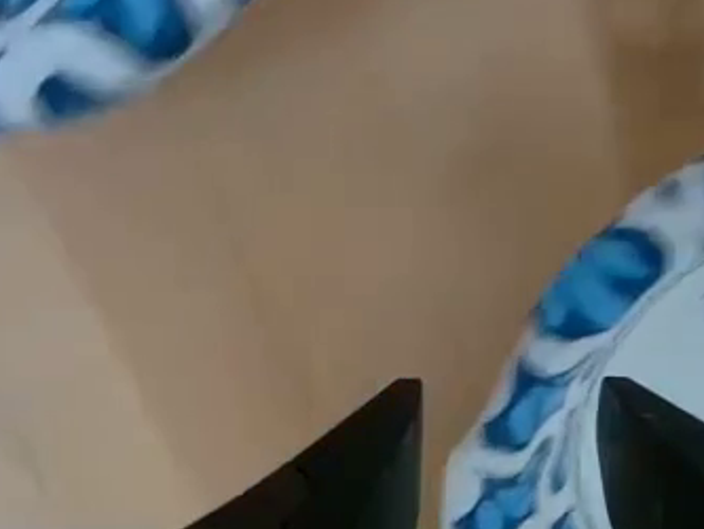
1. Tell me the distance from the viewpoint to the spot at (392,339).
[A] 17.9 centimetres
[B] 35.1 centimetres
[A] 17.9 centimetres
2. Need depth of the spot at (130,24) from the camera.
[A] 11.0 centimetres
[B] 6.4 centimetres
[A] 11.0 centimetres
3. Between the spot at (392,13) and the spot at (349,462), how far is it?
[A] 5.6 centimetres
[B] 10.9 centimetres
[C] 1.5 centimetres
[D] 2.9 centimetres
[B] 10.9 centimetres
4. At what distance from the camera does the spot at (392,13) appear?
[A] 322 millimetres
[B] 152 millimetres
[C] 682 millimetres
[B] 152 millimetres
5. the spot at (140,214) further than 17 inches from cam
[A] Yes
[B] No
[B] No
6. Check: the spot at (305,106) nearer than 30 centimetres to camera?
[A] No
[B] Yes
[B] Yes
